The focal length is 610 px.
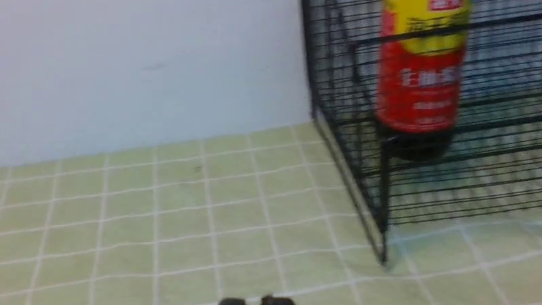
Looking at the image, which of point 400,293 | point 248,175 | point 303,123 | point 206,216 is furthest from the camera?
point 303,123

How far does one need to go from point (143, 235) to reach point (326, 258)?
15.6cm

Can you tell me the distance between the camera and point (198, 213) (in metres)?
0.529

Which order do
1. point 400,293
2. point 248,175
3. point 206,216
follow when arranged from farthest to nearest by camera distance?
1. point 248,175
2. point 206,216
3. point 400,293

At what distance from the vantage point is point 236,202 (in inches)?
21.28

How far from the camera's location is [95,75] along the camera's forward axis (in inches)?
22.73

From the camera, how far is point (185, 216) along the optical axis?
52.7cm

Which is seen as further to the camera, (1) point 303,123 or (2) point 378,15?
(1) point 303,123

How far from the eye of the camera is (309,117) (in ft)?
2.110

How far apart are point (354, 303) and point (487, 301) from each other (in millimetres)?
89

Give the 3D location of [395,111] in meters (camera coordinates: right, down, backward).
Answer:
(0.095, -0.031, -0.478)

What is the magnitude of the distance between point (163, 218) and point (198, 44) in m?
0.168

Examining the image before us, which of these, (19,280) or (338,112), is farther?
(338,112)

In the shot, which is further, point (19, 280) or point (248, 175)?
point (248, 175)

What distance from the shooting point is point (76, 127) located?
23.74 inches

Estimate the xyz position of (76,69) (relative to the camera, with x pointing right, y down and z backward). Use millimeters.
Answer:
(-180, -77, -571)

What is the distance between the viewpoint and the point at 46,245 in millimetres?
506

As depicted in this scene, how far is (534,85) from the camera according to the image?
2.177 feet

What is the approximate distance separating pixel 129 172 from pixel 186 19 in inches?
6.07

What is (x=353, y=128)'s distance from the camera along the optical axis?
0.577m

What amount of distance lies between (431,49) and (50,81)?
1.124 feet

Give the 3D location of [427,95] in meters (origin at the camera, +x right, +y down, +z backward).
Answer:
(0.114, -0.042, -0.462)

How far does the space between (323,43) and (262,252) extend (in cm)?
20.9
